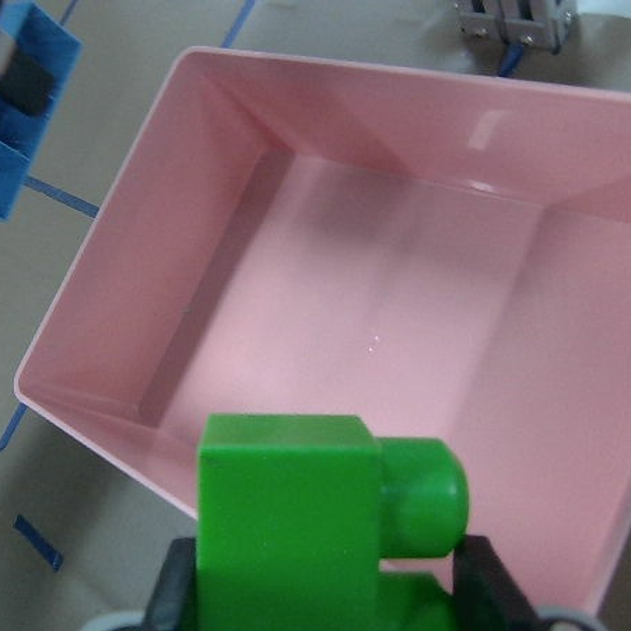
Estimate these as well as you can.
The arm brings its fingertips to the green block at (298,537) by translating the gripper 8 millimetres to the left, 21 millimetres up and 28 millimetres back.
